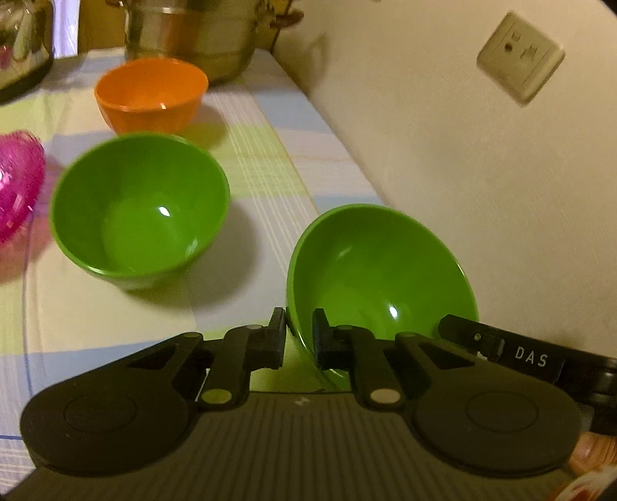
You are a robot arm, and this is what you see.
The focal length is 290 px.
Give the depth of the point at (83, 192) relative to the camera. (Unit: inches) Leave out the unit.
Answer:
7.6
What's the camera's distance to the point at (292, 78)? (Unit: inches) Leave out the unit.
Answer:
22.8
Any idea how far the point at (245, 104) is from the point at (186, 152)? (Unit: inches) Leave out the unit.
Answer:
10.0
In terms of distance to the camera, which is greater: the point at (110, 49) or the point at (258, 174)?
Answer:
point at (110, 49)
